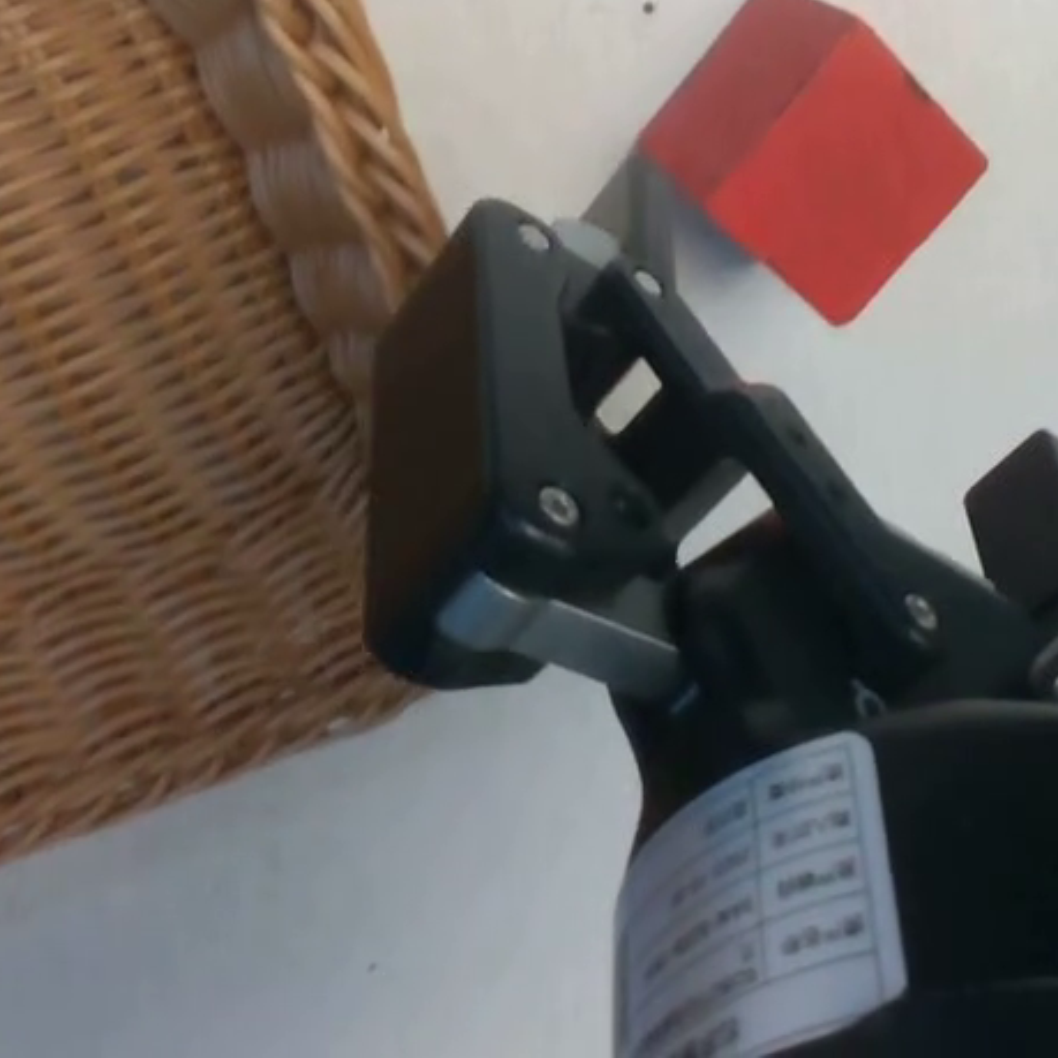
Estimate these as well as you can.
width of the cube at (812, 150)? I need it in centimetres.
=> 6.6 centimetres
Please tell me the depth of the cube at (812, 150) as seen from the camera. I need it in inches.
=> 11.8 inches
